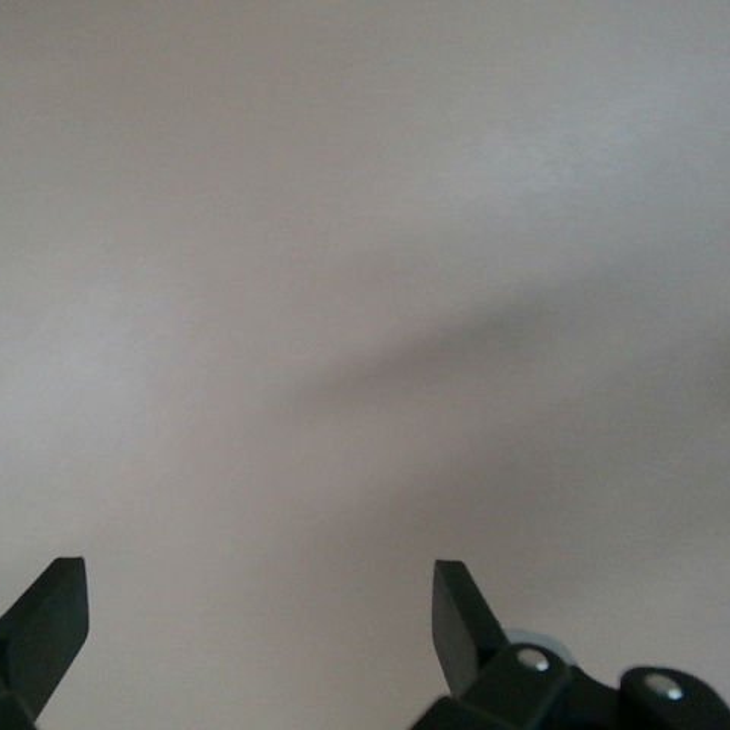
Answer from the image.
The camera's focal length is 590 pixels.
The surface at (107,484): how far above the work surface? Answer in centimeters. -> It's 0.0 cm up.
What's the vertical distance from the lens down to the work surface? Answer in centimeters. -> It's 45.8 cm up.
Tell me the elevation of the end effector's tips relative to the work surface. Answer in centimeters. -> I'd estimate 30.0 cm.
